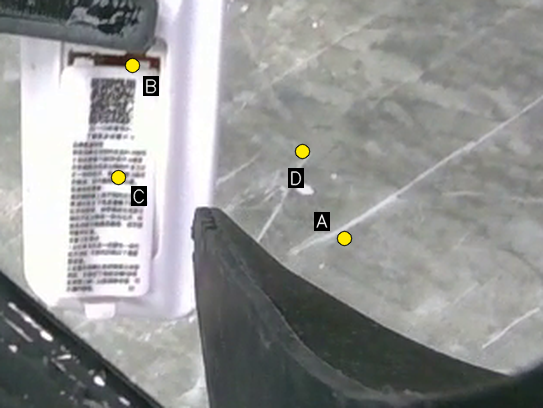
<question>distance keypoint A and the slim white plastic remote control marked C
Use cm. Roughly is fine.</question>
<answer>Around 22cm.</answer>
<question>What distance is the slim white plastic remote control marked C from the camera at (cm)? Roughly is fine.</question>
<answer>Around 18cm.</answer>
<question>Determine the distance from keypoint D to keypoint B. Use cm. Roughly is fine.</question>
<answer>Around 23cm.</answer>
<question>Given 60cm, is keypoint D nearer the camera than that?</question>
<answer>Yes.</answer>
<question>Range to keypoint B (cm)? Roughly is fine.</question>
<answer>Around 17cm.</answer>
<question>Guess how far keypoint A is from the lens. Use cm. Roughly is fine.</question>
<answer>Around 39cm.</answer>
